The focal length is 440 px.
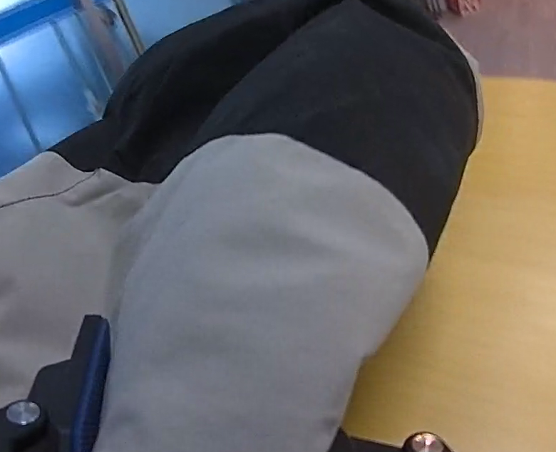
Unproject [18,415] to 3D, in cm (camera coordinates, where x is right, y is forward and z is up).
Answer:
(-5.3, 7.6, -4.2)

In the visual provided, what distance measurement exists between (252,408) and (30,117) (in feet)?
4.543

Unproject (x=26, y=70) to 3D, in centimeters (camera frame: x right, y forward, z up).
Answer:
(-75.9, 114.8, 49.8)

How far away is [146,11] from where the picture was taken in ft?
4.835

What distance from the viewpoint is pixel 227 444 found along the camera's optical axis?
0.074 metres

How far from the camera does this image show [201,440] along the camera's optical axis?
0.243ft

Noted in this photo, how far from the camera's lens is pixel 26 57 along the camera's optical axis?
1140 mm

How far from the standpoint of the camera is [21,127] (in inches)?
45.92

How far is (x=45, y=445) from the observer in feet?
0.240

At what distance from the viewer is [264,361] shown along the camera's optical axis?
0.275 feet

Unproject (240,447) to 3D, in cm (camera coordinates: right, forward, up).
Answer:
(-0.5, 7.5, -4.1)

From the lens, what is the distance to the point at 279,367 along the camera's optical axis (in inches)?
3.32

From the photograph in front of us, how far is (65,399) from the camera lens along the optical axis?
84mm
